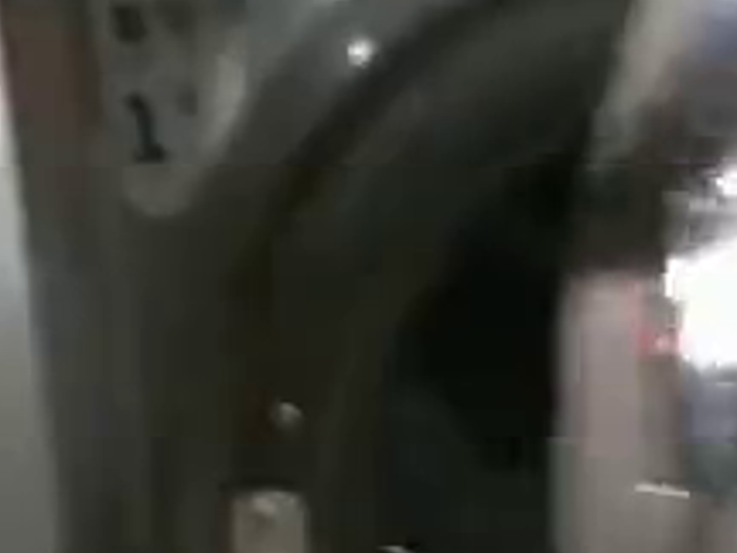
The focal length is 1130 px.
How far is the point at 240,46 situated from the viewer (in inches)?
20.86

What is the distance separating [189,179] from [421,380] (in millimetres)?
142

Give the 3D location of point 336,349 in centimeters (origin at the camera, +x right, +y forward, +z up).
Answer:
(-1.7, 52.5, -3.4)

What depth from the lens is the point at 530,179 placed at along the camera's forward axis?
556 mm

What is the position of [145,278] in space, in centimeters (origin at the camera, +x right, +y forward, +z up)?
(-10.3, 51.4, -0.1)

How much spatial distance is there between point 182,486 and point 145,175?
0.144 meters

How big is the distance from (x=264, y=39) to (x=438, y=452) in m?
0.208

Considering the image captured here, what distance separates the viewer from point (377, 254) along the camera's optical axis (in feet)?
1.734

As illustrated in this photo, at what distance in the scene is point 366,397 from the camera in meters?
0.529

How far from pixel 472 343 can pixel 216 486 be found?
5.37 inches

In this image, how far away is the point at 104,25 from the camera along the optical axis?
1.716 feet

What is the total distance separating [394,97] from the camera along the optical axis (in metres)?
0.534

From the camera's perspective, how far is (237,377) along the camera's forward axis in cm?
51.5

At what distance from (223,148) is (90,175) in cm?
6.3

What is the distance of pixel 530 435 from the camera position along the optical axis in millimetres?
555

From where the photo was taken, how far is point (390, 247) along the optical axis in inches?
20.87

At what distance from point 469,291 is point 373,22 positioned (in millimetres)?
132

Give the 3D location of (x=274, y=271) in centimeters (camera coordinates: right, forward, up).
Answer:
(-4.4, 52.1, 0.2)
